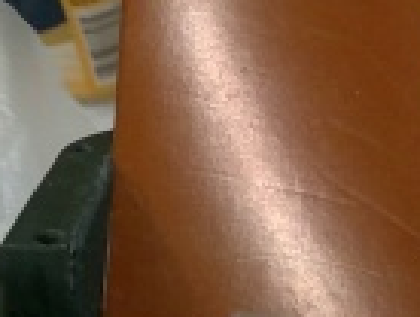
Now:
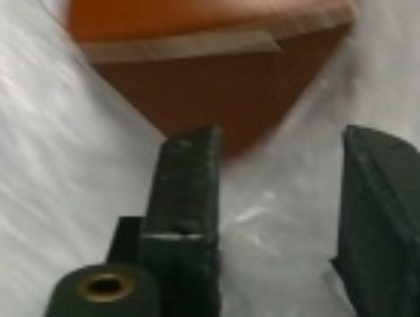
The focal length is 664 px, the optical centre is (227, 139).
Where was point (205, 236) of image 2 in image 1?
on the gripper
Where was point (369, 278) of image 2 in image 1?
on the gripper
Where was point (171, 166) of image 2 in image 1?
on the gripper
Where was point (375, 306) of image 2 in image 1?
on the gripper
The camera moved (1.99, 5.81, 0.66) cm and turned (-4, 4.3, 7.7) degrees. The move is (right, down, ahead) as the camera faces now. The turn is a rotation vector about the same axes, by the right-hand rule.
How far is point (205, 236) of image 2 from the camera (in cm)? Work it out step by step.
Same point in image 1: it moves with the camera, so can't triangulate
Estimated depth ≈ 7.7 cm
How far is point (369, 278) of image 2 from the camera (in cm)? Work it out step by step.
Same point in image 1: it moves with the camera, so can't triangulate
Estimated depth ≈ 9.0 cm
